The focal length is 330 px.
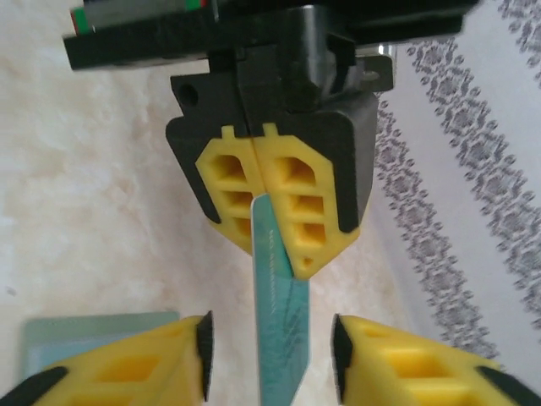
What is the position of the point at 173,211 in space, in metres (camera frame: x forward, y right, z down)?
(0.304, -0.089, 0.005)

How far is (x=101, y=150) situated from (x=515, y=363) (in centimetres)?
63.3

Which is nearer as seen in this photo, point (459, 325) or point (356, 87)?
point (356, 87)

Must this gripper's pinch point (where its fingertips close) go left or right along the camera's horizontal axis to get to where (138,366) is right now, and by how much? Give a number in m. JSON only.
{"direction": "left", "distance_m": 0.029}

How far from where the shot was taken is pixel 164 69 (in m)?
0.365

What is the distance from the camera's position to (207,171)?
9.8 centimetres

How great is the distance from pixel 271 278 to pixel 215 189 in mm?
32

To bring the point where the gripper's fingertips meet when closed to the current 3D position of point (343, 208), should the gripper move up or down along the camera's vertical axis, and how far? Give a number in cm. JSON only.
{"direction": "up", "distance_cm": 3.5}

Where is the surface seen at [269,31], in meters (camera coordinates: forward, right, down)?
(0.069, 0.000, -0.036)

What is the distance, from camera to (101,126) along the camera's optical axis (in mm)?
283

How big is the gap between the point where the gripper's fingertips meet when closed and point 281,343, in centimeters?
1.8

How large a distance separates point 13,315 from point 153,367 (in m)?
0.182

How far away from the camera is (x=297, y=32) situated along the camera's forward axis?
67 mm

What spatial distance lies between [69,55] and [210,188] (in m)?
0.052

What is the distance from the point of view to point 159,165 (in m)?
0.312

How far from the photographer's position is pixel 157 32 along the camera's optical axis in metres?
0.077

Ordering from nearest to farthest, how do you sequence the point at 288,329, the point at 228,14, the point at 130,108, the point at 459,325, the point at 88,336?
the point at 228,14 < the point at 288,329 < the point at 88,336 < the point at 130,108 < the point at 459,325

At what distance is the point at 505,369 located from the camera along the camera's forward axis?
0.513 metres

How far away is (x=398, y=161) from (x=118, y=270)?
0.509 meters

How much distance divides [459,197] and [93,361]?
0.590 metres

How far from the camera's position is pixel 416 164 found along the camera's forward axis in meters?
0.582

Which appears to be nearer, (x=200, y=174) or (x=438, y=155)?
(x=200, y=174)

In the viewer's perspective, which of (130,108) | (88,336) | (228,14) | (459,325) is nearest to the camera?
(228,14)

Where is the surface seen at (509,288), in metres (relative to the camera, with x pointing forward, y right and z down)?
(0.505, 0.367, 0.126)

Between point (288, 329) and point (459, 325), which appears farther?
point (459, 325)

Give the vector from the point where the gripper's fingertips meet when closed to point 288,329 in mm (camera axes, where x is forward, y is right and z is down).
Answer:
(21, 6, 7)

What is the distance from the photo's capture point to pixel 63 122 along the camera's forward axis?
25.9 centimetres
